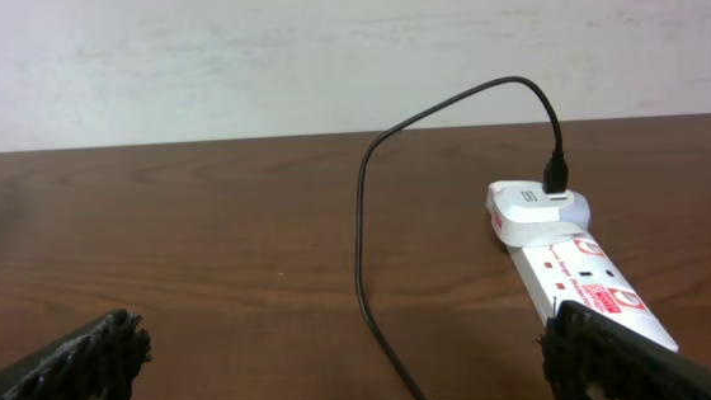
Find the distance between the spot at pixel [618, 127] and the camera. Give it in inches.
22.7in.
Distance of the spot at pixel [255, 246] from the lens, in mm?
Approximately 392mm.
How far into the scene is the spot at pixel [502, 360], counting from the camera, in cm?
Approximately 27.6cm.
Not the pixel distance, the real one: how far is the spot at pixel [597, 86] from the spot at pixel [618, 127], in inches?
Roughly 2.5in in a straight line.
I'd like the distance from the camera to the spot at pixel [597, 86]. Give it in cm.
It's 58.3cm away.
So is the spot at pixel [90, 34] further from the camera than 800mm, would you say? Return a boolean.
False
